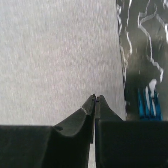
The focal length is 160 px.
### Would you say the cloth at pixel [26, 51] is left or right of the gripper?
left

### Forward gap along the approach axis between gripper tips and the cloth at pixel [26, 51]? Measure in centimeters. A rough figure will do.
8 cm

